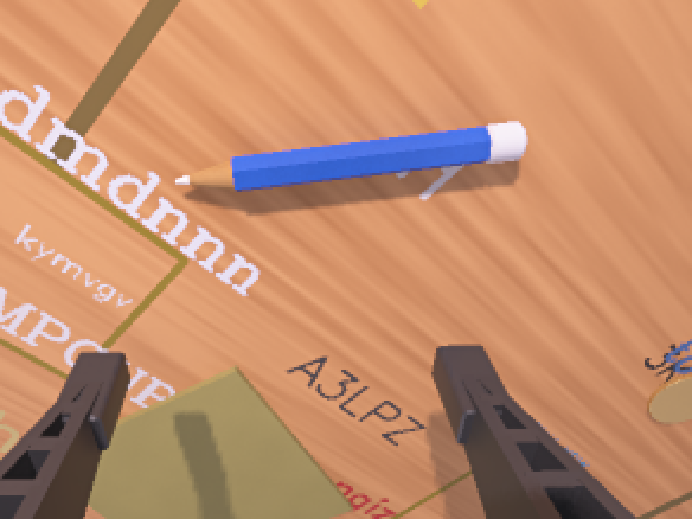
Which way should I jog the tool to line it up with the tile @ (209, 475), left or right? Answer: left
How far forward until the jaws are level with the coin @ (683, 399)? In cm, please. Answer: about 4.6 centimeters
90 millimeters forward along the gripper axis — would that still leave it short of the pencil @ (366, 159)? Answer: no
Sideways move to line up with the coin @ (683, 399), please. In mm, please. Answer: 150 millimeters right
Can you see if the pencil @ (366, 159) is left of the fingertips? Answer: no
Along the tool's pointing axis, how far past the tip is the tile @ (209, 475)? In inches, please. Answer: about 1.7 inches
